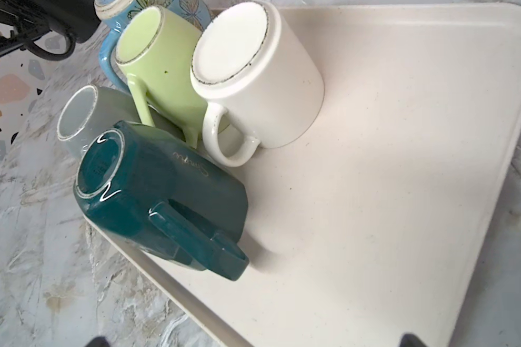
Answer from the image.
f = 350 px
### Figure out the length of the teal mug @ [151, 191].
The real-world length of the teal mug @ [151, 191] comes to approximately 12.5 centimeters.

### Calculate the distance from the teal mug @ [151, 191] to the tray @ [372, 202].
The real-world distance between the teal mug @ [151, 191] and the tray @ [372, 202] is approximately 14.4 centimeters.

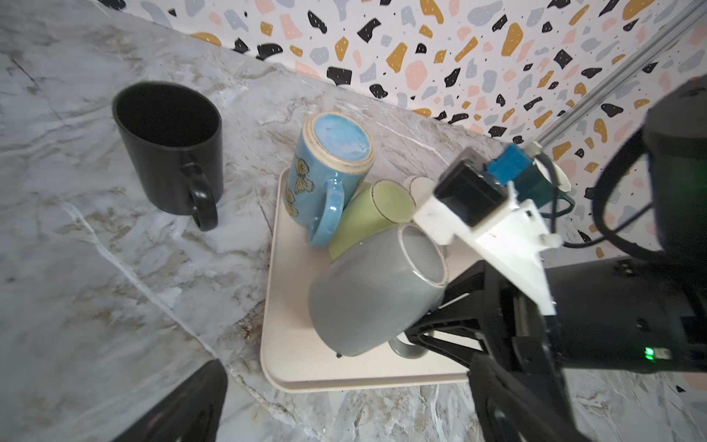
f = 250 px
### Figure out the length of the blue butterfly mug @ [335, 154].
The real-world length of the blue butterfly mug @ [335, 154] comes to approximately 13.2 centimeters.

### Calculate the distance from the grey mug @ [384, 283] to the blue butterfly mug @ [335, 154].
The real-world distance between the grey mug @ [384, 283] and the blue butterfly mug @ [335, 154] is approximately 13.4 centimeters.

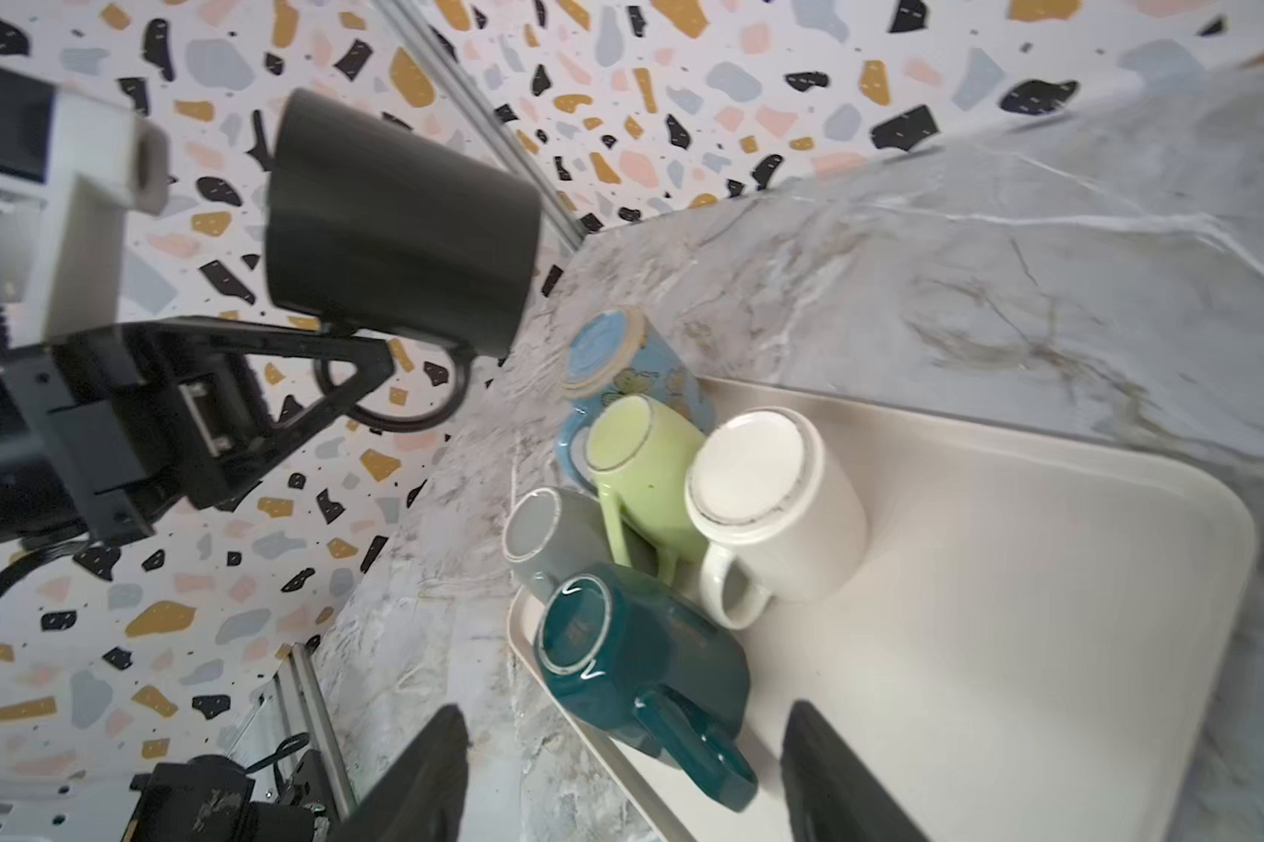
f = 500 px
### Calculate the distance from the tray @ [1005, 662] to the black mug @ [399, 244].
The real-world distance between the tray @ [1005, 662] and the black mug @ [399, 244] is approximately 31.1 centimeters.

